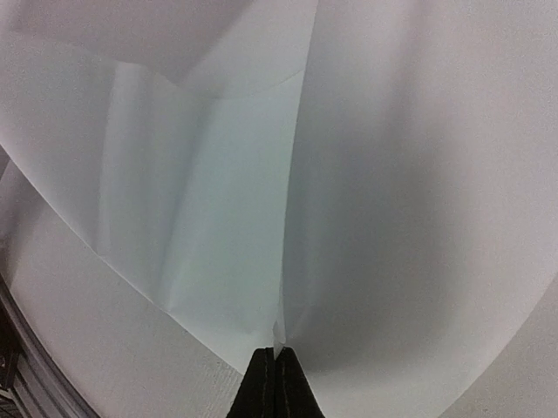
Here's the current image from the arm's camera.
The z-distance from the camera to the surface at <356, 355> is 5.9 inches.
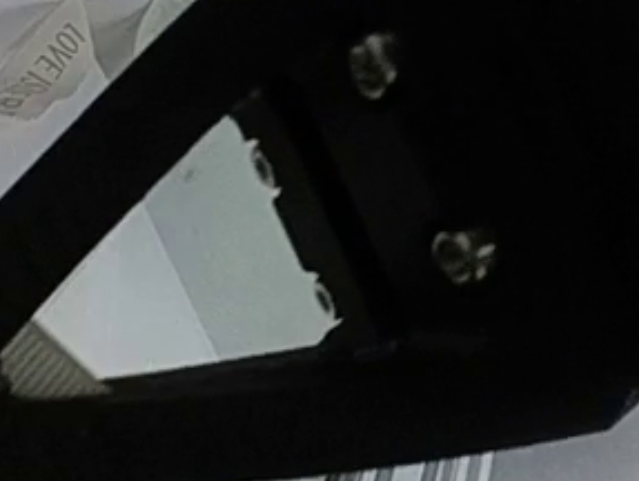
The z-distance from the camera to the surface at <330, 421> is 2.7 inches.
